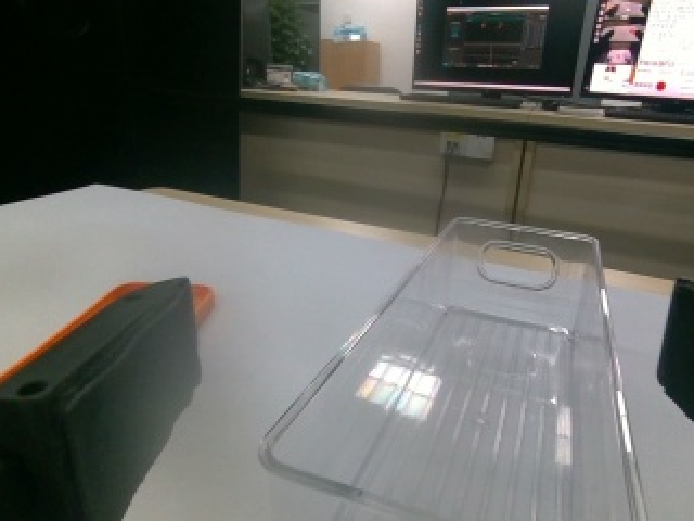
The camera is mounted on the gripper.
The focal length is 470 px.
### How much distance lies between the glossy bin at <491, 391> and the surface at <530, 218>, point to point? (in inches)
52.4in or so.

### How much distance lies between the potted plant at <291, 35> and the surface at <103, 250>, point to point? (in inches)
102.8in or so.

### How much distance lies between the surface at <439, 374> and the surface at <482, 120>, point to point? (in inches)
48.4in or so.

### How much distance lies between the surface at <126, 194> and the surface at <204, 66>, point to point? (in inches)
35.0in or so.

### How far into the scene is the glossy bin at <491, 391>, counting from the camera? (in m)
It's 0.269m away.

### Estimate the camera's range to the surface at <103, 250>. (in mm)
Roughly 459mm from the viewpoint.

